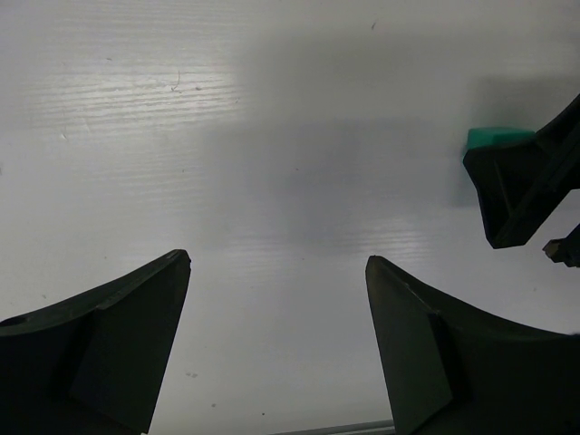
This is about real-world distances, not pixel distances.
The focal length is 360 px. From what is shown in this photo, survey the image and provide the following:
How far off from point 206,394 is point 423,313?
0.286 meters

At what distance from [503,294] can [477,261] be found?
46 millimetres

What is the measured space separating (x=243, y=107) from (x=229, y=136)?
0.070 ft

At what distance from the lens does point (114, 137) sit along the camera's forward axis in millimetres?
233

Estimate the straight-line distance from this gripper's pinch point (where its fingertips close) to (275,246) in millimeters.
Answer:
122

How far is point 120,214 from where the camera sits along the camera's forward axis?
0.251 meters

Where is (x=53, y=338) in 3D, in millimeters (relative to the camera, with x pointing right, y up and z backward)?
(-44, -22, -65)

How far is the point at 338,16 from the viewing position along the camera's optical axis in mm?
222

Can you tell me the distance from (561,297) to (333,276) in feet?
0.699

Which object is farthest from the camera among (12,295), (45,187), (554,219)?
(554,219)

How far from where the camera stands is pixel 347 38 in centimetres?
22.7

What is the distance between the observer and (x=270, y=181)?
0.834 ft

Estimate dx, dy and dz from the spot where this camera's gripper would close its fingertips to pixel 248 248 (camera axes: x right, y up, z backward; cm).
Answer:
(-2.5, -0.4, -12.1)

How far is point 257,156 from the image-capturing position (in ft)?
0.811

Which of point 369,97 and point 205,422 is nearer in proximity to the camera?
point 369,97

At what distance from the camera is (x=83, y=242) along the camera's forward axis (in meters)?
0.255

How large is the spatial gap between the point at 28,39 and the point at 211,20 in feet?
0.357

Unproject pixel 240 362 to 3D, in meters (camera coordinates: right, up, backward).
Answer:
(-0.043, -0.123, -0.306)

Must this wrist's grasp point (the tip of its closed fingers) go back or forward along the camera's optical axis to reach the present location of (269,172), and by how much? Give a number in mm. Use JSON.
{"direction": "forward", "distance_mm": 103}

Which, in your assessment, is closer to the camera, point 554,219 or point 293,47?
point 293,47

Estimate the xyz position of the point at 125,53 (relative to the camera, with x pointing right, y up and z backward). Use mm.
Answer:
(-101, 103, -217)

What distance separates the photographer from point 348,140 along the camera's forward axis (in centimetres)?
25.0

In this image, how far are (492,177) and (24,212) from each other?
0.312 m

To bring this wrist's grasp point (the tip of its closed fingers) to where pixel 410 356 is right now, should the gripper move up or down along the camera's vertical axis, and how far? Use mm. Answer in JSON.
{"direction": "down", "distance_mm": 19}

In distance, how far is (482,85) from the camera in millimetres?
246

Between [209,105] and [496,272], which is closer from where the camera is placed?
[209,105]

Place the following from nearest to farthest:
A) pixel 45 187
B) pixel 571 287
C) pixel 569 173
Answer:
pixel 569 173
pixel 45 187
pixel 571 287
